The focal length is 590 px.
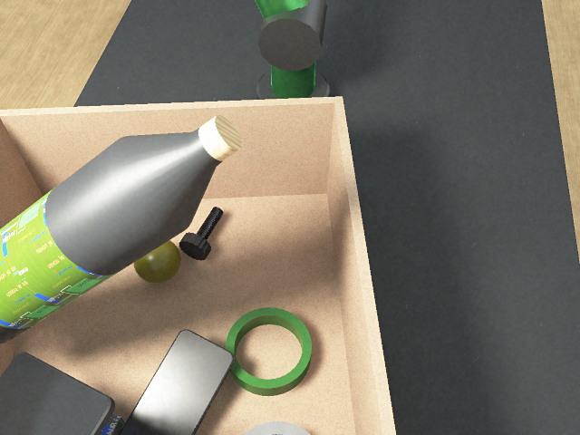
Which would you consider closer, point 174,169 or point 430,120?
point 174,169

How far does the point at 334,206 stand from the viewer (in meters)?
0.725

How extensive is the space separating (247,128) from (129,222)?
29.6cm

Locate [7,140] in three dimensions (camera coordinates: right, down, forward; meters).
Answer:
(-0.327, -0.089, 0.686)

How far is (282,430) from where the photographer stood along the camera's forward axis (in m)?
0.603

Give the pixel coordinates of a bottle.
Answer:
[105,218]

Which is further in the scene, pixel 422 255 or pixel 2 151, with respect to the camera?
pixel 422 255

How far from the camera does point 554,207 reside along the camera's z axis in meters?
0.809

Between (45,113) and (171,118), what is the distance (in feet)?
0.460

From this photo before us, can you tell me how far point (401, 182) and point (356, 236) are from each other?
0.287 m

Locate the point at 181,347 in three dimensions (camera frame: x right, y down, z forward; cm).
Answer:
(-11.5, 13.9, 63.1)

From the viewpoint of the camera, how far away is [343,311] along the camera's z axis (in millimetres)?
680

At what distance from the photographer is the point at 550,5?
2.267 m

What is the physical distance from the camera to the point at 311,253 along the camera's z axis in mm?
758

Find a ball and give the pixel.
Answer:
(159,264)

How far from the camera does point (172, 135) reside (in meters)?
0.446

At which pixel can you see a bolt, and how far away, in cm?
(198, 241), 72.5 cm

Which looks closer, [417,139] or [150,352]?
[150,352]

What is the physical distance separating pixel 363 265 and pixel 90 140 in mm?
370

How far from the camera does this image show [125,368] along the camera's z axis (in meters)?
0.667
